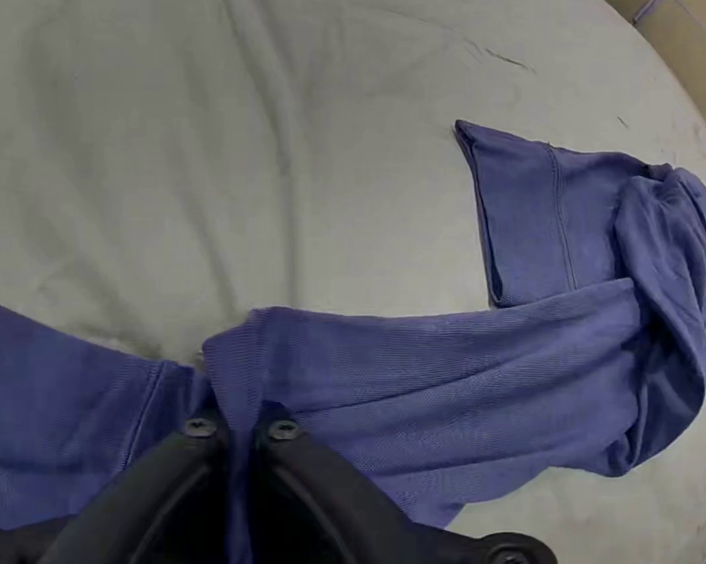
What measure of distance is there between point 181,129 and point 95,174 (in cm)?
3.5

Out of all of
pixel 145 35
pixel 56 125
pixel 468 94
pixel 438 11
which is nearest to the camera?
pixel 56 125

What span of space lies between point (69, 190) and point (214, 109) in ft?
0.203

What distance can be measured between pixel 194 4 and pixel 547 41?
0.327m

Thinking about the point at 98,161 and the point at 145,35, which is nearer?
the point at 98,161

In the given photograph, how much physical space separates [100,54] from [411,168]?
0.463ft

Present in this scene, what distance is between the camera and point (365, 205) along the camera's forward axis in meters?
0.136

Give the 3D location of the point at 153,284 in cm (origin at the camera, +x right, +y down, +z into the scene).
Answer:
(-5.8, 0.2, 9.9)

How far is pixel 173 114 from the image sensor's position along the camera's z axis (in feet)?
0.382

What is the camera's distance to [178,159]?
11.2 centimetres

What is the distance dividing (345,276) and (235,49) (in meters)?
0.111

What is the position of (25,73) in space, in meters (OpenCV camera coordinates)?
(-0.129, -0.085, 0.095)

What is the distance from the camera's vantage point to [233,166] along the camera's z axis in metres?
0.119

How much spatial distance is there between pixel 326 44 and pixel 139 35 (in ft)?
0.296

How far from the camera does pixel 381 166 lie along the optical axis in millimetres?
145

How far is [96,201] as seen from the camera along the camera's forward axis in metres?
0.096

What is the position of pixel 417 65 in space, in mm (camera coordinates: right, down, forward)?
(41, -114, 182)

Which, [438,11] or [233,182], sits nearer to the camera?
[233,182]

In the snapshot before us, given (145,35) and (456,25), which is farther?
(456,25)

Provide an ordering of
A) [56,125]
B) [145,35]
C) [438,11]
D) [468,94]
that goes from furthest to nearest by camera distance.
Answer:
[438,11]
[468,94]
[145,35]
[56,125]

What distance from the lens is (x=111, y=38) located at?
116mm

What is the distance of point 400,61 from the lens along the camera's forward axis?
0.177m

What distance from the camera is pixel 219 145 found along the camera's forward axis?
12.0 centimetres
